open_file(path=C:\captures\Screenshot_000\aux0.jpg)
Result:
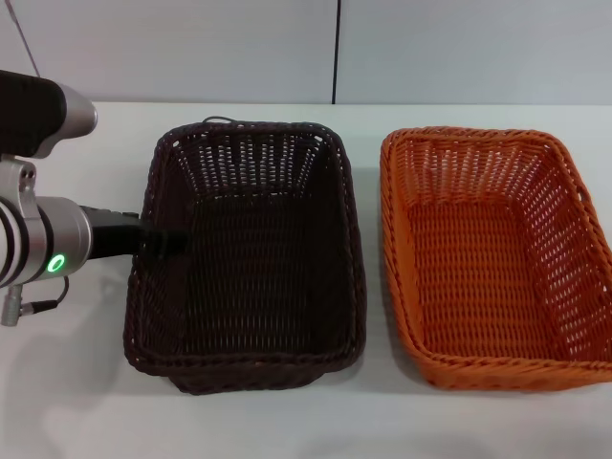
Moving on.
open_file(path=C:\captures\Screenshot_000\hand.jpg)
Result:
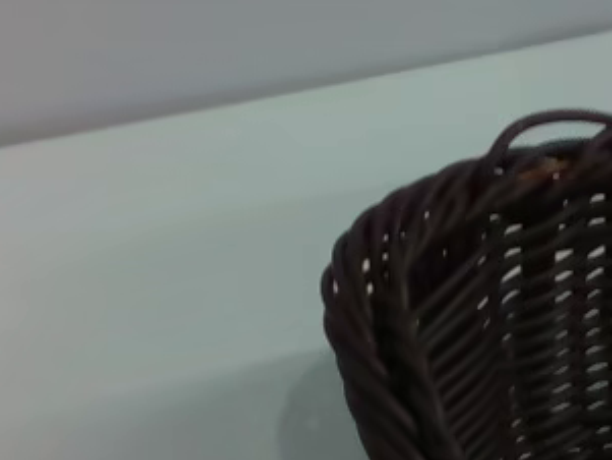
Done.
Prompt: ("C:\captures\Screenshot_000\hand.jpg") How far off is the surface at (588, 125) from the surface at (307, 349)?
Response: 6 inches.

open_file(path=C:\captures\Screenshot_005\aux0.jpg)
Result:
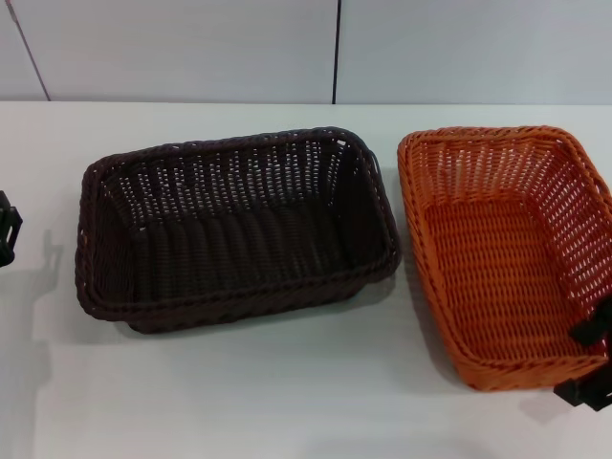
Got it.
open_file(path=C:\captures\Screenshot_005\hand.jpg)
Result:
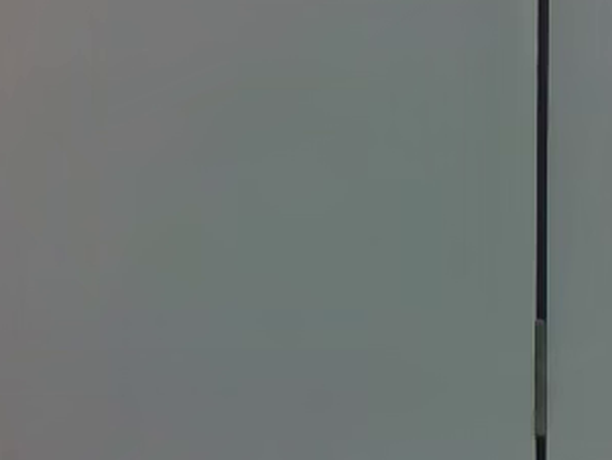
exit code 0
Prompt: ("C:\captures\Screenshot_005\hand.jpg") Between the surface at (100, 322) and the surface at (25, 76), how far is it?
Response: 4 inches.

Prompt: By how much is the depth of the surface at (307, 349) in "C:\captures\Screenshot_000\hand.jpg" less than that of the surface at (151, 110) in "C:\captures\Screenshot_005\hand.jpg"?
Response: 3 inches.

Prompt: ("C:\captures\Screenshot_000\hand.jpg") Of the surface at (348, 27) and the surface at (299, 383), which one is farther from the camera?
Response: The surface at (348, 27).

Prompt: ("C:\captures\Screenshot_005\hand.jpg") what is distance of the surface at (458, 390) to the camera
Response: 20 inches.

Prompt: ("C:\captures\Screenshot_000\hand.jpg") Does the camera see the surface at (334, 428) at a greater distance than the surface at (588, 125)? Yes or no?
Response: No.

